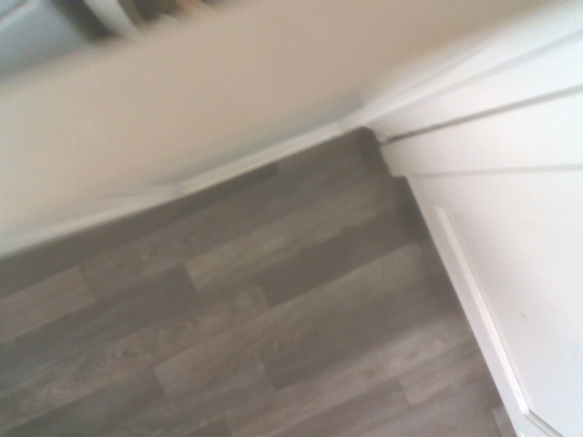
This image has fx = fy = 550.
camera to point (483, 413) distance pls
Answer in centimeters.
Around 96.0 centimeters.
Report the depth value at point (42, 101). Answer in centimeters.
Around 9.2 centimeters.
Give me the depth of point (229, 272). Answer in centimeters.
Around 90.1 centimeters.
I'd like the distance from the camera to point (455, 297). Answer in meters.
Around 0.939 meters.
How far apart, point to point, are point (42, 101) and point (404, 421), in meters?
Around 0.960 meters.
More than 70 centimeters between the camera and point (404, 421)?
Yep.
